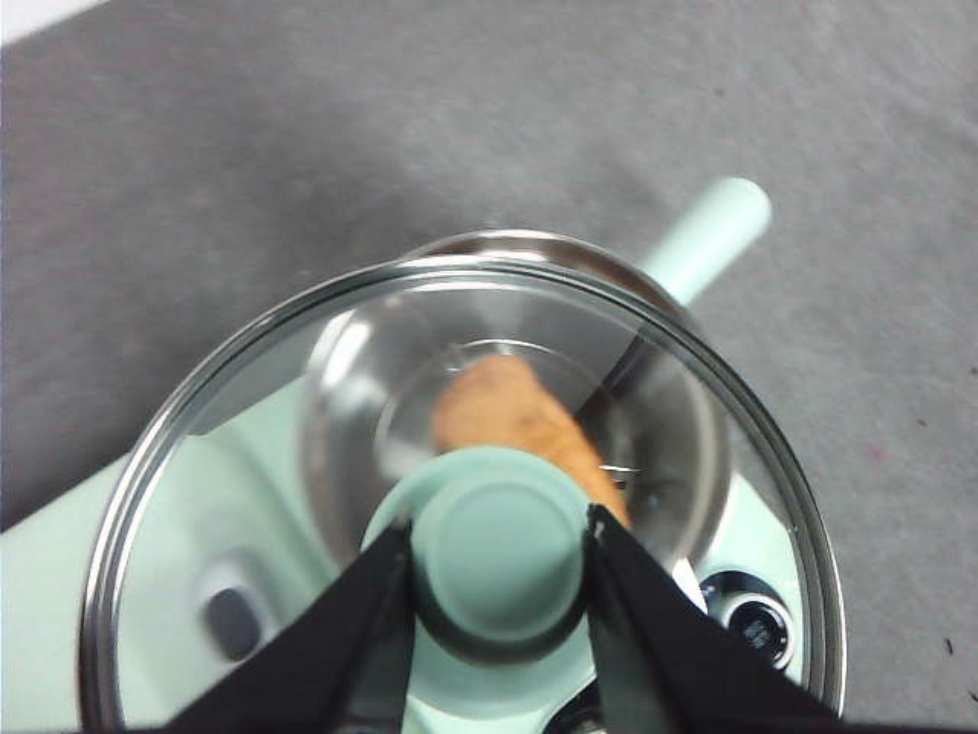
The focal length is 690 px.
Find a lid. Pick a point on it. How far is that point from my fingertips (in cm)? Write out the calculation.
Where the fingertips would meet: at (506, 534), depth ~ 12.3 cm
Lid: at (450, 390), depth ~ 17.9 cm
Forward = object depth - fingertip depth = 17.9 - 12.3 = 5.6 cm
Right of the fingertips ~ -1.4 cm
Down from the fingertips ~ -2.4 cm
Straight-line distance = sqrt(forward**2 + right**2 + down**2) = sqrt(5.6**2 + (-1.4)**2 + (-2.4)**2) = 6.3 cm
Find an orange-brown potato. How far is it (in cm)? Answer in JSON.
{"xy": [497, 404], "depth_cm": 18.1}
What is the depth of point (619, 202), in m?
0.440
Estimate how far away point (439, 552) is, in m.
0.107
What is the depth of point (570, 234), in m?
0.430
